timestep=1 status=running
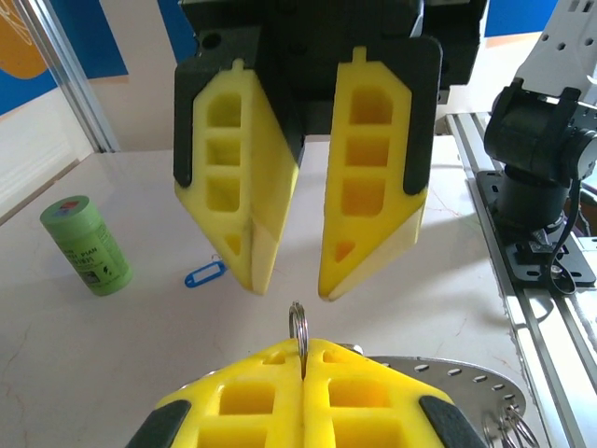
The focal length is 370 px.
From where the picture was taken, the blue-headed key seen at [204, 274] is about 0.417 m away.
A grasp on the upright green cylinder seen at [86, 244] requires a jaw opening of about 0.050 m.
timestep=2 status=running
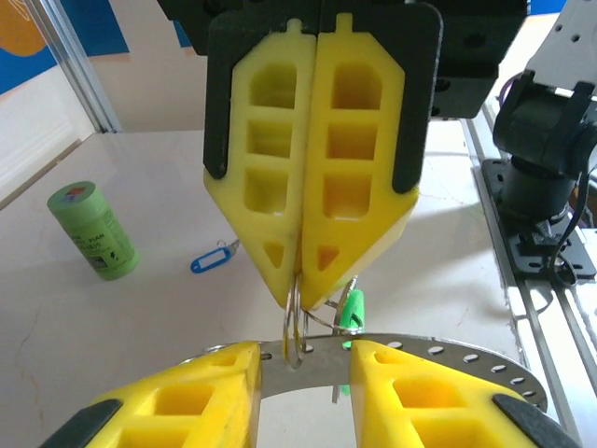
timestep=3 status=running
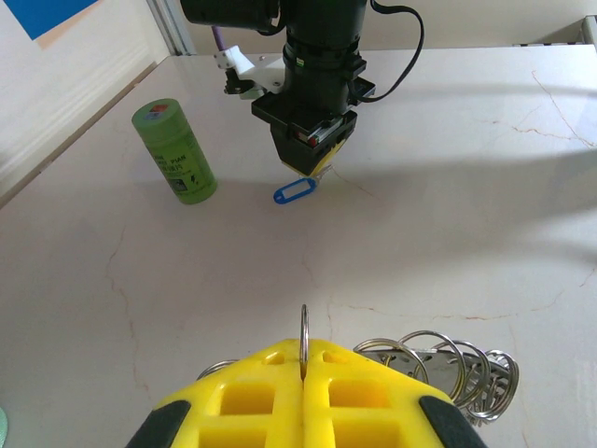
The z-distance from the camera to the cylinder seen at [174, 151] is 0.367 m.
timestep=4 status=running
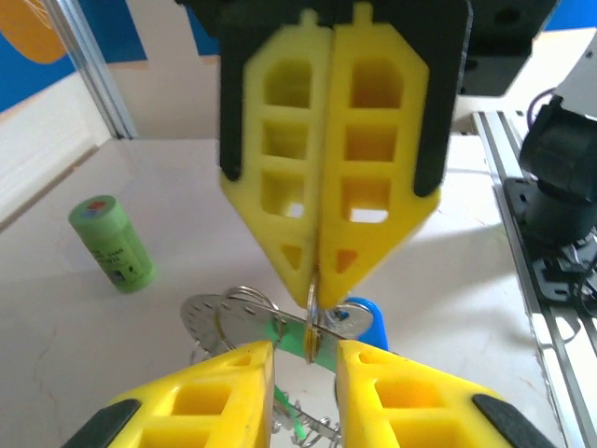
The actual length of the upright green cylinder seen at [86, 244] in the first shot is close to 0.115 m.
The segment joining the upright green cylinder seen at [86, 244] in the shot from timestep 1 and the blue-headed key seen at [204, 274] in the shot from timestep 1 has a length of 0.123 m.
